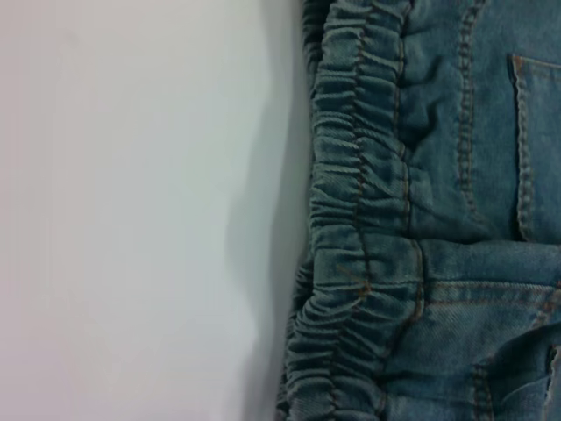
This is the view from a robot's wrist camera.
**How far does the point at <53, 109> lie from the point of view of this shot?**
Its depth is about 0.183 meters.

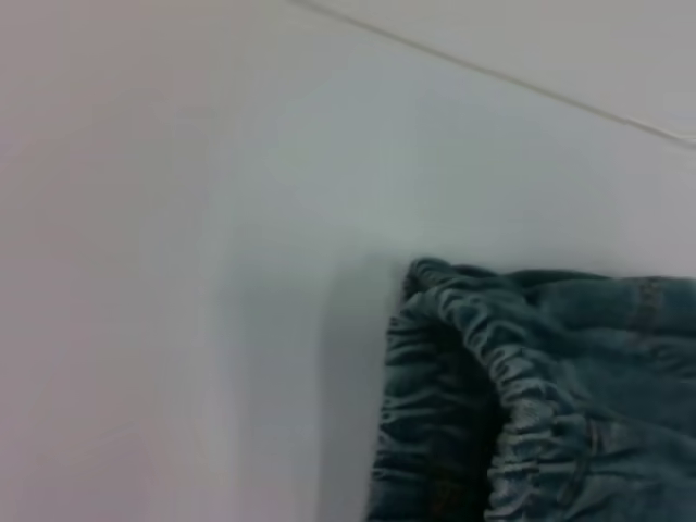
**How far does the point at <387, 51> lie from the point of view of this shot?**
Its depth is about 0.320 meters.

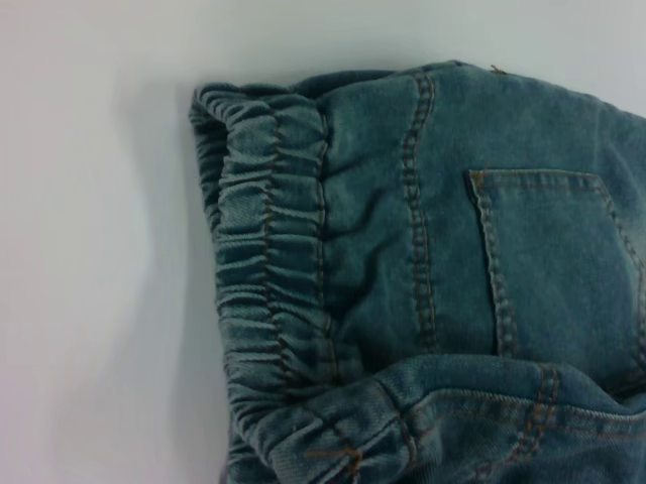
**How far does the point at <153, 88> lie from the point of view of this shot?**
Its depth is about 0.222 meters.

